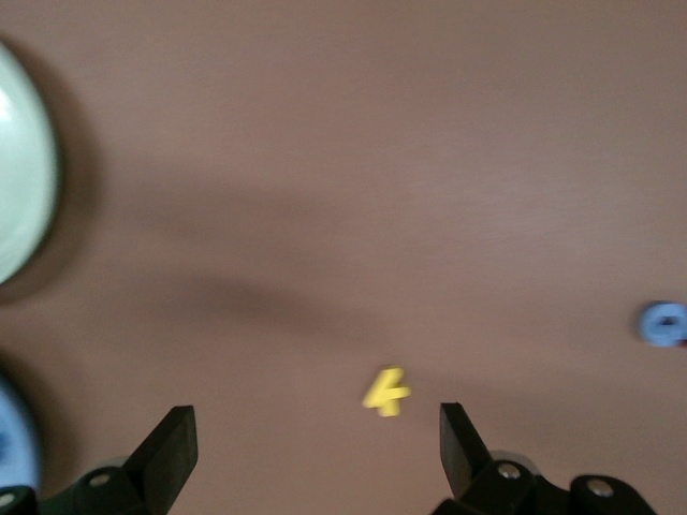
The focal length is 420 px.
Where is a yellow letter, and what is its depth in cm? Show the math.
Pixel: (386, 392)
Edges: (378, 411), (401, 369)
Apparent size = sqrt((401 - 378)**2 + (411 - 369)**2) = 48 px
Physical size ~ 3.7 cm
Distance from the camera = focal length * physical size / apparent size = 420 * 3.7 / 48 = 32.4 cm
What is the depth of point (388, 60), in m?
0.271
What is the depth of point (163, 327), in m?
0.305
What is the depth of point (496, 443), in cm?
31.1
